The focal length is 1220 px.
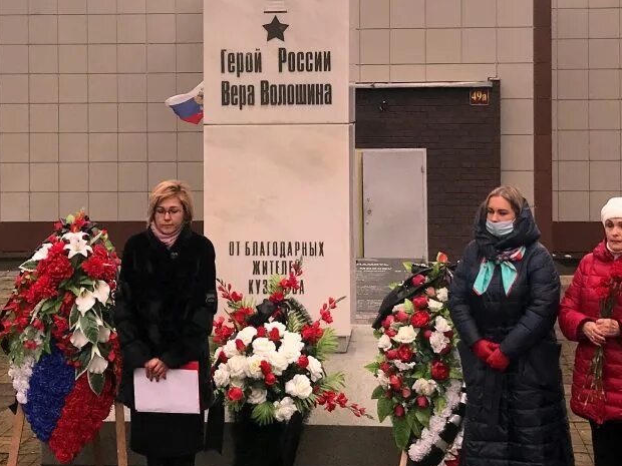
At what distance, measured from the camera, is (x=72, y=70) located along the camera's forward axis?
776 inches

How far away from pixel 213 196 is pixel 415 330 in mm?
2041

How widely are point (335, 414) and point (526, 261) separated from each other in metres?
1.79

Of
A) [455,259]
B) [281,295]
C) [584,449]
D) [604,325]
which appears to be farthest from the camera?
[455,259]

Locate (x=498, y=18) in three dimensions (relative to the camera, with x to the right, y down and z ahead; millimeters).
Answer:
(2823, -3248, 18409)

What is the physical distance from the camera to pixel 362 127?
18.0 meters

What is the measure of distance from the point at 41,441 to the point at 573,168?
14.0 meters

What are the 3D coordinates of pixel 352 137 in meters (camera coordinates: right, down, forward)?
(0.26, -0.61, 7.76)

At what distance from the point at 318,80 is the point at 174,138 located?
485 inches

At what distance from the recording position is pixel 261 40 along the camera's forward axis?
24.9 feet

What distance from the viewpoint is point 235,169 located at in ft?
25.0

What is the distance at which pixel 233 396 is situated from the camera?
20.6 feet

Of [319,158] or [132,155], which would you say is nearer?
[319,158]

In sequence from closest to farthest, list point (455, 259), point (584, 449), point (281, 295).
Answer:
point (281, 295) → point (584, 449) → point (455, 259)

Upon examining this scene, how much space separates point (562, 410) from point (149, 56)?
14986 mm

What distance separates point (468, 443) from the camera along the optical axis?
5718 millimetres

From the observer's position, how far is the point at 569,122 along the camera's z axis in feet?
63.6

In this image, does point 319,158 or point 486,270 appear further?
point 319,158

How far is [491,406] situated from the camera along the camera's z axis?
222 inches

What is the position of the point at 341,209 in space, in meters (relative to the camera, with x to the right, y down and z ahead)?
(0.19, -0.15, 7.61)

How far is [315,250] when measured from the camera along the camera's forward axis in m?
7.61

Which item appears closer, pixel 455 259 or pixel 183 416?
pixel 183 416

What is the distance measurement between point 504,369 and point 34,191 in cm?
1530
